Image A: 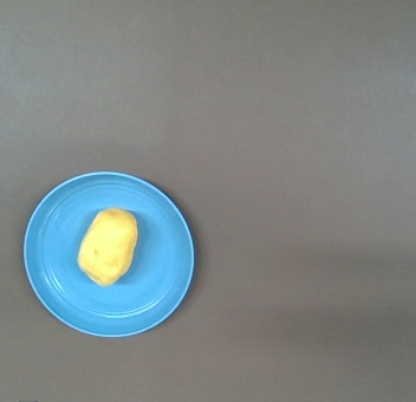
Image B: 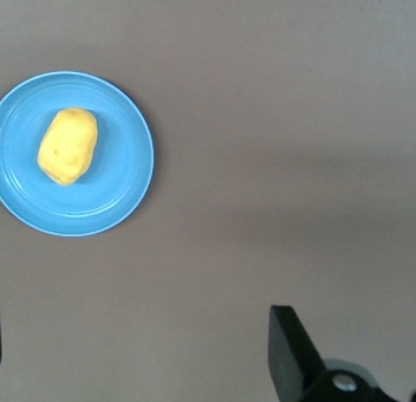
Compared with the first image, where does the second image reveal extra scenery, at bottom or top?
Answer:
bottom
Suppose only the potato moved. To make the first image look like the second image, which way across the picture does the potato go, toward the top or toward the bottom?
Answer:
toward the top
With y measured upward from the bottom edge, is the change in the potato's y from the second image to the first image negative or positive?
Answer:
negative
